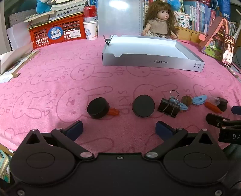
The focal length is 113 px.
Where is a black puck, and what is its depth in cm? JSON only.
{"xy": [98, 110], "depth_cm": 15.9}
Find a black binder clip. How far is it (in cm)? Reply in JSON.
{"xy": [169, 107], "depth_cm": 15.8}
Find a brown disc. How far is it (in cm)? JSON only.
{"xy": [186, 100], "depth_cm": 17.3}
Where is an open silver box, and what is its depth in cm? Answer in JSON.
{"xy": [152, 61], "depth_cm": 26.6}
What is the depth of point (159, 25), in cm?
46.1
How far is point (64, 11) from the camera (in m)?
0.407
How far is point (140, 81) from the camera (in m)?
0.232
